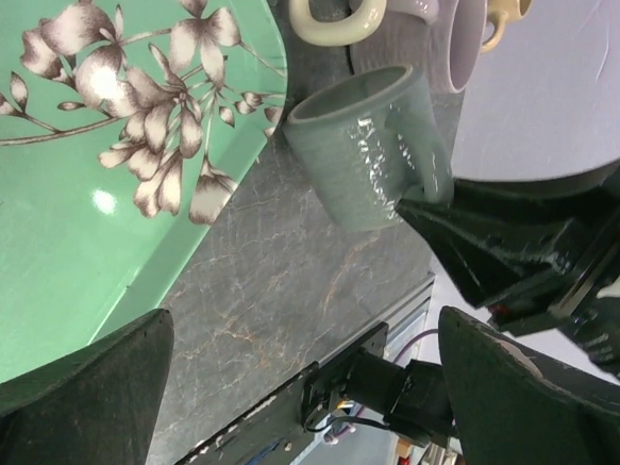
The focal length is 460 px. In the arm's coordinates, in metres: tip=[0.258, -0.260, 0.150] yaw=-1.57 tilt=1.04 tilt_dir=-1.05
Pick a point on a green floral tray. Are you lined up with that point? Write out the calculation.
Green floral tray: pixel (62, 122)
Where the gripper would land if lowered straight down: (67, 228)
Offset right in the picture ≈ 0.007 m
Offset up in the picture ≈ 0.049 m
Picture right, in the arm's axes = (cos(yaw), sin(yaw)) = (cos(-1.57), sin(-1.57)) = (0.001, -1.000)
Picture up, in the arm's axes = (-sin(yaw), cos(yaw)) = (1.000, 0.001)
Move = offset right · picture right + offset up · picture up = 0.007 · (0.001, -1.000) + 0.049 · (1.000, 0.001) = (0.049, -0.007) m
New position = tip + move = (0.258, -0.260) + (0.049, -0.007) = (0.307, -0.267) m
Distance to move = √(0.049² + (-0.007)²) = 0.049 m
Lined up (within 0.02 m)? 0.049 ≥ 0.02, so no
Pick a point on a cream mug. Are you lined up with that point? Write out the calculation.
Cream mug: pixel (340, 32)
Where the gripper would land if lowered straight down: (67, 228)
Offset right in the picture ≈ 0.159 m
Offset up in the picture ≈ 0.085 m
Picture right, in the arm's axes = (cos(yaw), sin(yaw)) = (cos(-1.57), sin(-1.57)) = (0.001, -1.000)
Picture up, in the arm's axes = (-sin(yaw), cos(yaw)) = (1.000, 0.001)
Move = offset right · picture right + offset up · picture up = 0.159 · (0.001, -1.000) + 0.085 · (1.000, 0.001) = (0.085, -0.159) m
New position = tip + move = (0.258, -0.260) + (0.085, -0.159) = (0.343, -0.419) m
Distance to move = √(0.085² + (-0.159)²) = 0.180 m
Lined up (within 0.02 m)? 0.180 ≥ 0.02, so no
